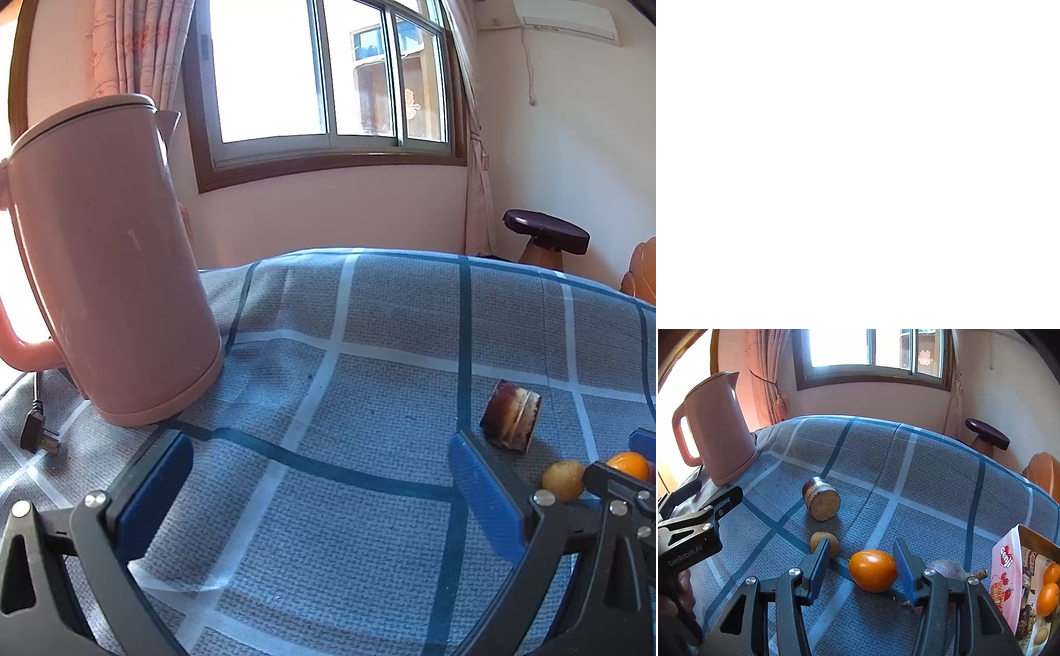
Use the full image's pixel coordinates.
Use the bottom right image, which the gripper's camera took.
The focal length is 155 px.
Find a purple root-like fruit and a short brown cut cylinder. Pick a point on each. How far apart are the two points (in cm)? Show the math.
Purple root-like fruit: at (946, 567), depth: about 8.7 cm
Short brown cut cylinder: at (822, 502), depth: about 15.6 cm
Offset in the image plane: about 10.7 cm
Depth offset = 15.6 - 8.7 = 6.9 cm
Distance = sqrt(offset in the image plane^2 + depth offset^2) = sqrt(10.7^2 + 6.9^2) = 12.7 cm
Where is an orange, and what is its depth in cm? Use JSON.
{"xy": [871, 570], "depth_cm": 10.5}
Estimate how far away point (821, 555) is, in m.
0.09
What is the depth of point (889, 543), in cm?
14.8
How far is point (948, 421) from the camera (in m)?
1.64
